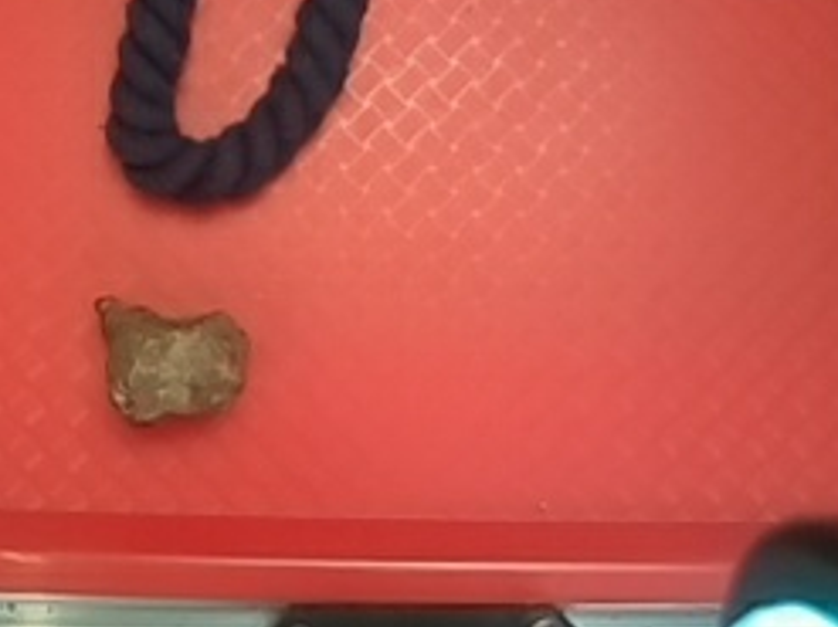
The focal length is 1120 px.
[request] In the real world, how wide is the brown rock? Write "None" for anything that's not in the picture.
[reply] 34 mm.
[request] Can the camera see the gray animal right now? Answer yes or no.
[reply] No.
